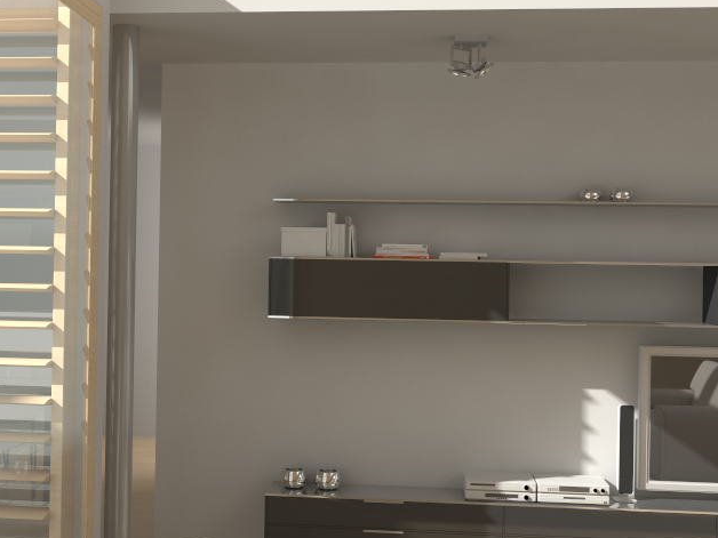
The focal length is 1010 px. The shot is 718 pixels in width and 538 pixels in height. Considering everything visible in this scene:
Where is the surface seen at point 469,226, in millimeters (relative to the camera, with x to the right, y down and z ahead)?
(576, -222, 5351)

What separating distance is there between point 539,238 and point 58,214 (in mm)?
2588

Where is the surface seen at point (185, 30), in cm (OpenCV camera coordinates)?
(-80, -111, 466)

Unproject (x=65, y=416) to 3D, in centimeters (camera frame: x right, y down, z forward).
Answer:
(-114, 57, 389)

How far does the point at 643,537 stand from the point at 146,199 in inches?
228

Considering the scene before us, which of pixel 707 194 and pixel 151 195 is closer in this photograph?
pixel 707 194

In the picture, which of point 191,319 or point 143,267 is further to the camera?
point 143,267

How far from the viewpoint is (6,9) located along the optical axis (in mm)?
3254

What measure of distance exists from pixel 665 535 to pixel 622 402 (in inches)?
27.0

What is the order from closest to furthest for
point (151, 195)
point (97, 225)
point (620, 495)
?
point (97, 225) → point (620, 495) → point (151, 195)

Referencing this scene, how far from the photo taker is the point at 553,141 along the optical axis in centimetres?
533

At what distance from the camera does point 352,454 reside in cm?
539

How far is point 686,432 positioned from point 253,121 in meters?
2.75

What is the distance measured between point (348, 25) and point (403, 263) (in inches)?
47.9

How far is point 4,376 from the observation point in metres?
3.29

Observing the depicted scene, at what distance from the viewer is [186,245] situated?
17.8ft

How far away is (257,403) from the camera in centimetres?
542

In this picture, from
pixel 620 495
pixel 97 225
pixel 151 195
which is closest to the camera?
pixel 97 225

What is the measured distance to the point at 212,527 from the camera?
5437mm

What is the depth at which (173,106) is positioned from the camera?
5443 millimetres

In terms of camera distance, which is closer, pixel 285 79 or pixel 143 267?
pixel 285 79

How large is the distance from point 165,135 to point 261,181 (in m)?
0.58

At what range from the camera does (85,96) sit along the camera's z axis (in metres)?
4.05
